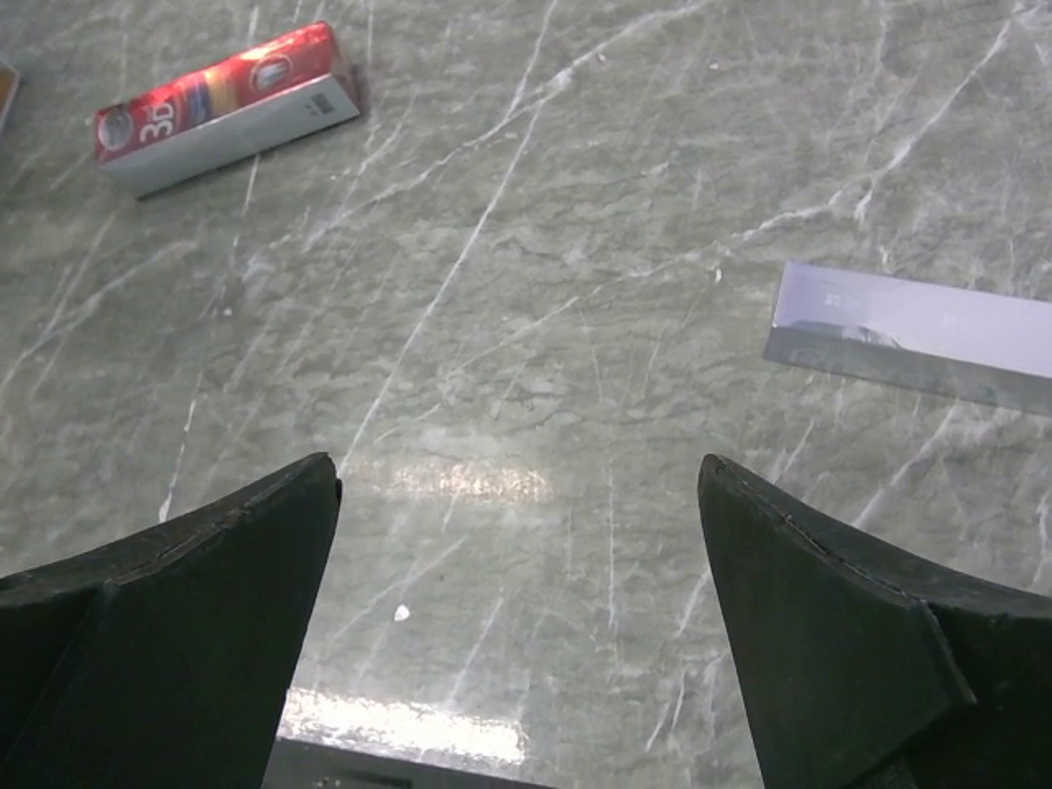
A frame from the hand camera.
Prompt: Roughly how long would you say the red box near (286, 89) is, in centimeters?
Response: 20.1

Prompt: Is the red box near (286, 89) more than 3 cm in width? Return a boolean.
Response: True

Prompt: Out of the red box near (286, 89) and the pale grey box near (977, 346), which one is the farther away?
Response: red box

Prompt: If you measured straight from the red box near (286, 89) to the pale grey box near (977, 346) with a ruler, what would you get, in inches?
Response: 17.6

